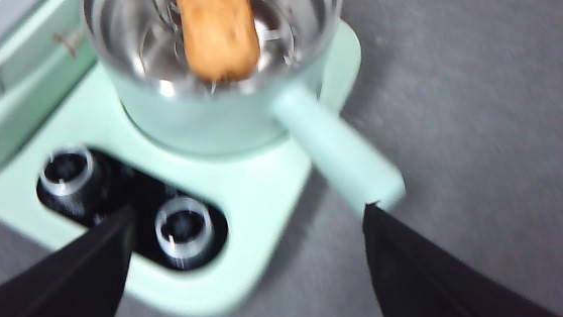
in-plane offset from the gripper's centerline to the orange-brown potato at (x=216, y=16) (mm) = 19 to the left, 27 up
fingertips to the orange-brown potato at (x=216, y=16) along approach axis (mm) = 168
